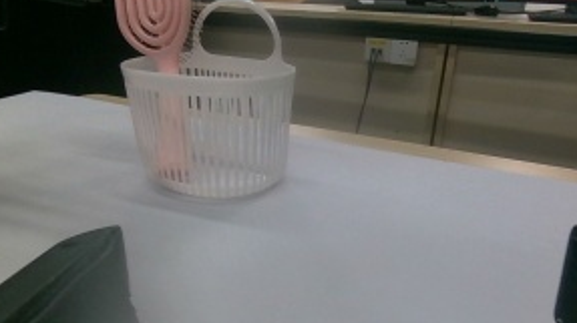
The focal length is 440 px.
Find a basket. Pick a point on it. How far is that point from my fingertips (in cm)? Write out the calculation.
Where the fingertips would meet: at (337, 235), depth ≈ 11.2 cm
Basket: at (214, 111), depth ≈ 30.6 cm
Forward = object depth − fingertip depth = 30.6 − 11.2 = 19.4 cm
Right of the fingertips ≈ -7.1 cm
Down from the fingertips ≈ -7.6 cm
Total distance = √(forward² + right² + down²) = √(19.4² + (-7.1)² + (-7.6)²) = 22.0 cm
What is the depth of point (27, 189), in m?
0.350
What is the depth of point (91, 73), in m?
1.113
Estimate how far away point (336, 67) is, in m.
1.540
